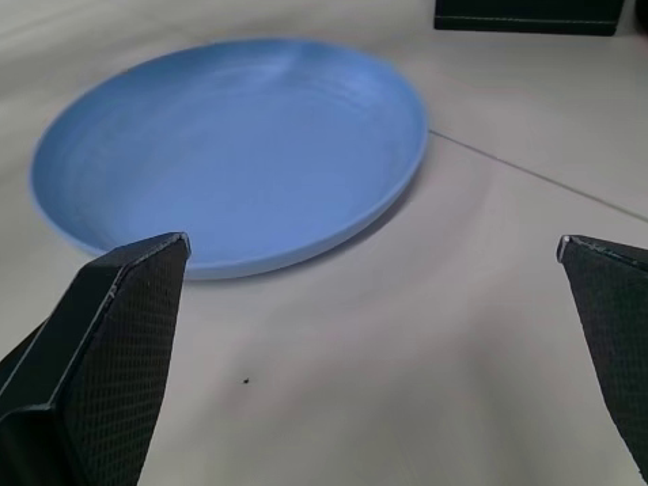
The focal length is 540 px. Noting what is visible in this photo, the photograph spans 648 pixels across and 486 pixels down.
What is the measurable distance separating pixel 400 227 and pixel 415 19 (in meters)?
0.24

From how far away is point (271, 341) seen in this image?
200 millimetres

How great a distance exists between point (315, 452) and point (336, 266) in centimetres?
8.0

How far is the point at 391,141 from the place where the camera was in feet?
0.89

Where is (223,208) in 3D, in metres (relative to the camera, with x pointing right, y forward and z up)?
(-0.048, 0.253, 0.017)

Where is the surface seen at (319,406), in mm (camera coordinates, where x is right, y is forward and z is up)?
(-2, 180, -54)

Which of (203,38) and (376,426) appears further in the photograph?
(203,38)

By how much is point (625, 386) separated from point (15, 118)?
36.8cm

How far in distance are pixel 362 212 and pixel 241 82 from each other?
158 mm

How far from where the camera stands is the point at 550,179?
263 millimetres

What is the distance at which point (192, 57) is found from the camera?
1.070 ft

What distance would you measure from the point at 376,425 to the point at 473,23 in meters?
0.31

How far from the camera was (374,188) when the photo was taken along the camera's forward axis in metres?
0.25

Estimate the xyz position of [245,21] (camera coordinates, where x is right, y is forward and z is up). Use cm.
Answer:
(-6.4, 42.8, 18.2)

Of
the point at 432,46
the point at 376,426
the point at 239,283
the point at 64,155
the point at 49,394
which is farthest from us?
the point at 432,46

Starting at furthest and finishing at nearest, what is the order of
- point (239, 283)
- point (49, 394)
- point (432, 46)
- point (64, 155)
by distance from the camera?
point (432, 46)
point (64, 155)
point (239, 283)
point (49, 394)

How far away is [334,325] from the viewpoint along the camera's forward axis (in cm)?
20.5

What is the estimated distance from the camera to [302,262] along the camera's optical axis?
0.742ft

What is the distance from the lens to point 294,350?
19.7cm

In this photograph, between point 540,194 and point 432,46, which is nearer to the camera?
point 540,194

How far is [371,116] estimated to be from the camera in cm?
28.9

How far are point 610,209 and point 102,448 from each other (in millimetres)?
243

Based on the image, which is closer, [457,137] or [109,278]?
[109,278]
